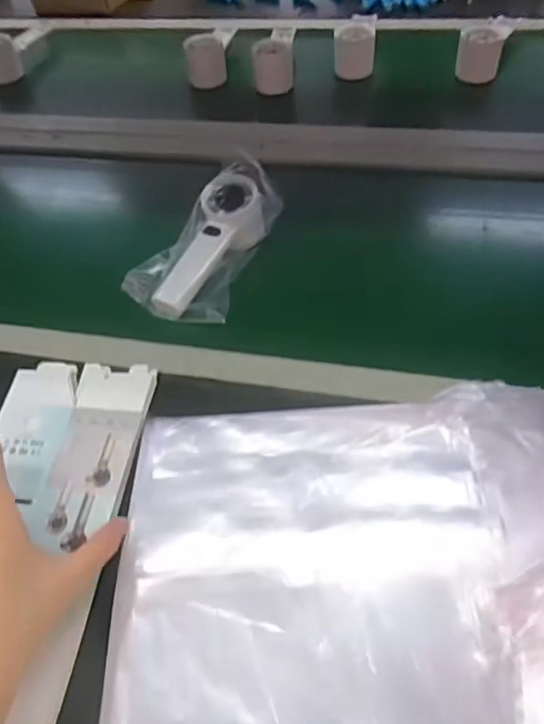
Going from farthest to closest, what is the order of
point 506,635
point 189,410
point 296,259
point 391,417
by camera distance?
point 296,259 → point 189,410 → point 391,417 → point 506,635

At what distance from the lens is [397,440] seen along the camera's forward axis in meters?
0.407

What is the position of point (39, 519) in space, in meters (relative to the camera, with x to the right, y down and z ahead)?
(-0.166, 0.113, 0.407)

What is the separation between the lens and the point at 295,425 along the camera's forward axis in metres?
0.439

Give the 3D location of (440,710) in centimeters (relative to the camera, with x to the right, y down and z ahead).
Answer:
(9.3, 19.3, 31.6)

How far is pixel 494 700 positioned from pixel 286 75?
2.520 ft

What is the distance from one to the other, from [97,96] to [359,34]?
18.32 inches

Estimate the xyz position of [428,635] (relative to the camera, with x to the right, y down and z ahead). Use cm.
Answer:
(9.0, 15.8, 33.0)

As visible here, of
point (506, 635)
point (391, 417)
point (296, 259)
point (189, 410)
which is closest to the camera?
point (506, 635)

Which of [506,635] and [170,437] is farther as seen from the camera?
[170,437]

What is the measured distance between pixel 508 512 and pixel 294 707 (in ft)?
0.585

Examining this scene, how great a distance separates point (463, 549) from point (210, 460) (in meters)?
0.185

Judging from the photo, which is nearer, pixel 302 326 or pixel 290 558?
pixel 290 558

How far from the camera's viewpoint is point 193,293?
21.40 inches

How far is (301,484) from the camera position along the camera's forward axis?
0.391m

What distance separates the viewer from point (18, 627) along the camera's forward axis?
1.013 ft

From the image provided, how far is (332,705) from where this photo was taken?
0.325 m

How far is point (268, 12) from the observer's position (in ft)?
3.365

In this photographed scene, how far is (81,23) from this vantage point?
97.4 cm

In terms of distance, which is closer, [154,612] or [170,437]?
[154,612]

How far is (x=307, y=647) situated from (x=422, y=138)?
0.542m

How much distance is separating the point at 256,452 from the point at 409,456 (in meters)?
0.111

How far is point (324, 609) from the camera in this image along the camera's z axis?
0.342 metres
